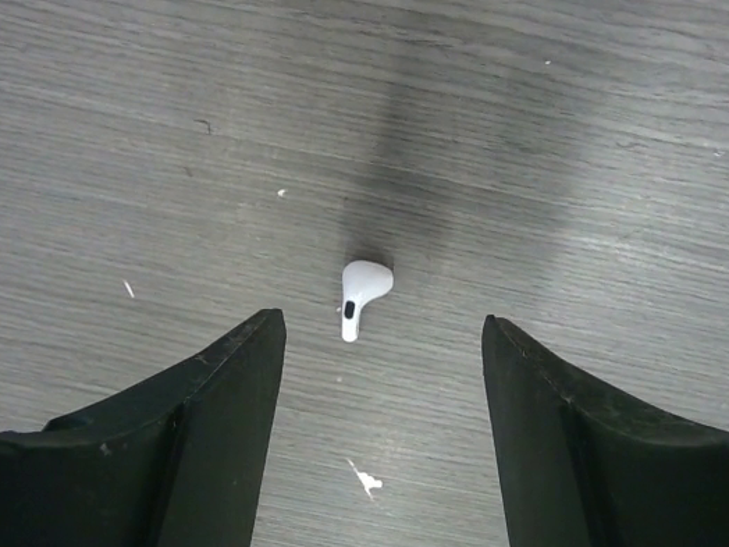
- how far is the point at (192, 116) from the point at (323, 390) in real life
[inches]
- About 4.3 inches
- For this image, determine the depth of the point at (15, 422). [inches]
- About 9.3 inches
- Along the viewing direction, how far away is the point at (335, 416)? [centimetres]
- About 21.4 centimetres
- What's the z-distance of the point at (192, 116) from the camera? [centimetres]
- About 16.7 centimetres
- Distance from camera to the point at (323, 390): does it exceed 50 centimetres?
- No
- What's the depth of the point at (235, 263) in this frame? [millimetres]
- About 189 millimetres
